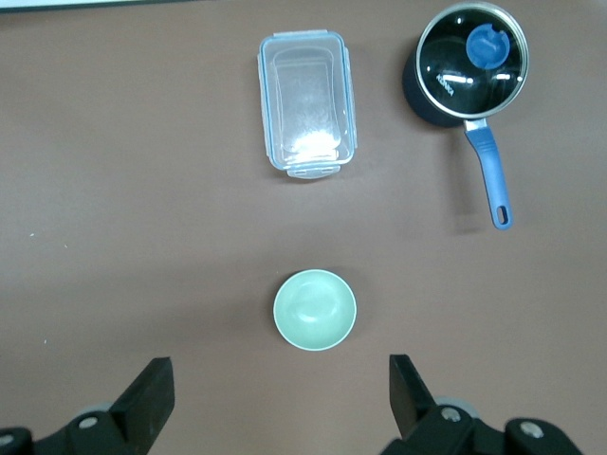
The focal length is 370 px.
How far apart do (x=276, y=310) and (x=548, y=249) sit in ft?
1.64

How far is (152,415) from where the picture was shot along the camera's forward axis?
12.9cm

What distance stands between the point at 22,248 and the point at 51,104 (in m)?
0.25

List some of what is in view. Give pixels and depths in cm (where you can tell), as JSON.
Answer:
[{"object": "black pot", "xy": [467, 65], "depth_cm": 57.0}, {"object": "clear lidded box", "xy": [307, 105]}, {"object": "green bowl", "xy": [315, 311], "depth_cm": 64.1}]

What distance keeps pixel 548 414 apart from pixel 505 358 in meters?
0.14

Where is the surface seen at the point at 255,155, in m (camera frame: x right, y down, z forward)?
(-0.086, -0.125, 0.629)

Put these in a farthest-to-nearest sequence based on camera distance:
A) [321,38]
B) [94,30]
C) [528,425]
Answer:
1. [94,30]
2. [321,38]
3. [528,425]

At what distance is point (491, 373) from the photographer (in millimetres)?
668

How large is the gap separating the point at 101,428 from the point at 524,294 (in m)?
0.72

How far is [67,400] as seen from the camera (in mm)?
641

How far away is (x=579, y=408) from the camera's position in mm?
678

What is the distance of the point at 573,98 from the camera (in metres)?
0.64

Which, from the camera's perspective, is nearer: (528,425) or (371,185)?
(528,425)

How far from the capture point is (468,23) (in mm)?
564

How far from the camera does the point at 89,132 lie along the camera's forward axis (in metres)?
0.62

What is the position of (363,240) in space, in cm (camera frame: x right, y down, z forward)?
(10.1, 2.0, 64.6)

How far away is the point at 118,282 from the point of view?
24.91 inches

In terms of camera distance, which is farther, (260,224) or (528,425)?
(260,224)
